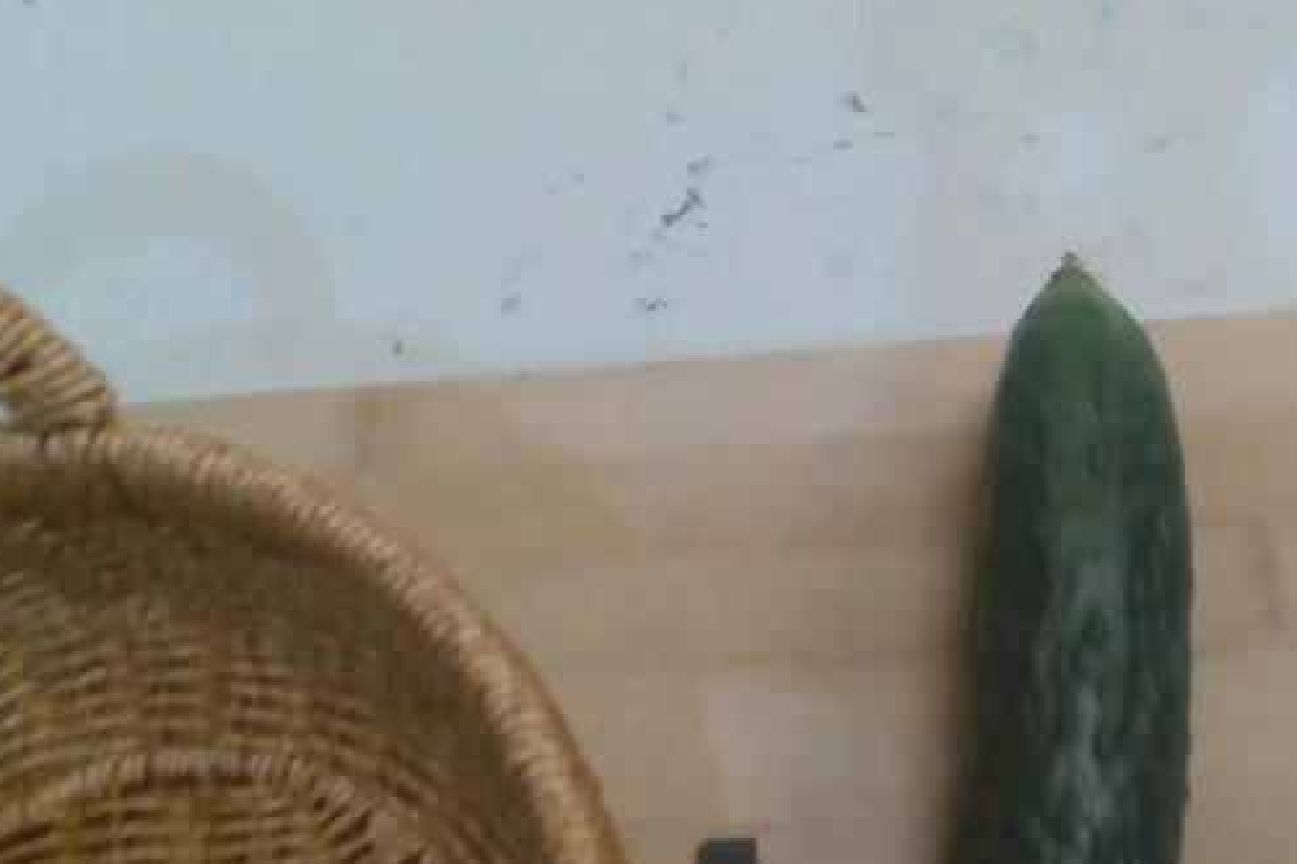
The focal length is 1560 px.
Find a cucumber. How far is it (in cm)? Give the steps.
Position in the image: (1082, 717)
Opposite edges: (966, 685), (1188, 709)
Size in the image = sqrt((1188 - 966)^2 + (709 - 685)^2) = 223 px
Physical size ≈ 3.8 cm
Depth = focal length * physical size / size in the image = 1560 * 3.8 / 223 = 26.6 cm
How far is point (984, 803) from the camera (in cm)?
26.1
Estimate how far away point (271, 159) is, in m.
0.410
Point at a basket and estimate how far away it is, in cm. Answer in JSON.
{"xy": [294, 764], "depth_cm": 31.9}
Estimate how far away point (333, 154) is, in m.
0.406
